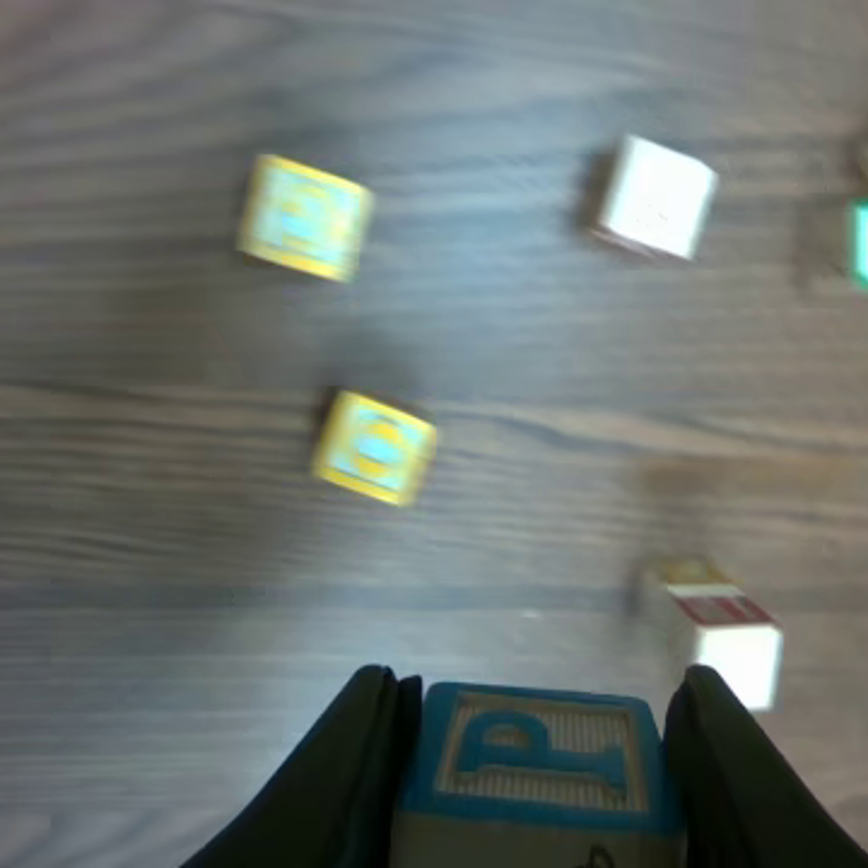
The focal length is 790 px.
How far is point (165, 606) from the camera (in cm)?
28.0
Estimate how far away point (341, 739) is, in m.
0.07
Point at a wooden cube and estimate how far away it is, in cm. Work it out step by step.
Pixel: (661, 182)
Edges: (640, 250), (672, 151)
Size in pixels = √((672 - 640)² + (250 - 151)²) = 104 px
True size ≈ 3.3 cm
Distance = focal length × true size / size in pixels = 790 × 3.3 / 104 = 25.1 cm
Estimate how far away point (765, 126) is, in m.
0.29
